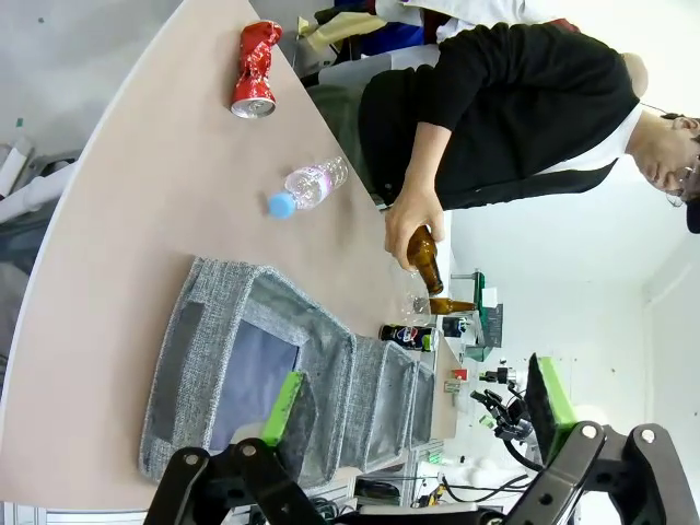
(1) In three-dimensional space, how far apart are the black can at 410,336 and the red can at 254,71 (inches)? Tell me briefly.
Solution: Estimated: 26.2 inches.
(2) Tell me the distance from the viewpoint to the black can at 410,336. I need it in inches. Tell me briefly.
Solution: 35.3 inches or so.
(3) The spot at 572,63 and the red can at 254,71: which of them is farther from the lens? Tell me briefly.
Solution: The spot at 572,63 is deeper.
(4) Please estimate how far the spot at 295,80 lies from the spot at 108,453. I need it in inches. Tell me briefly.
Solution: Approximately 21.8 inches.
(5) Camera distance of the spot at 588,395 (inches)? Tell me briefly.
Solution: I'd say 119.7 inches.
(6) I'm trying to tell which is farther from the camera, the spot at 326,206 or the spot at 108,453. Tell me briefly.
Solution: The spot at 326,206 is further.
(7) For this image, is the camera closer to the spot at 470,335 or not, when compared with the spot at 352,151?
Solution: No
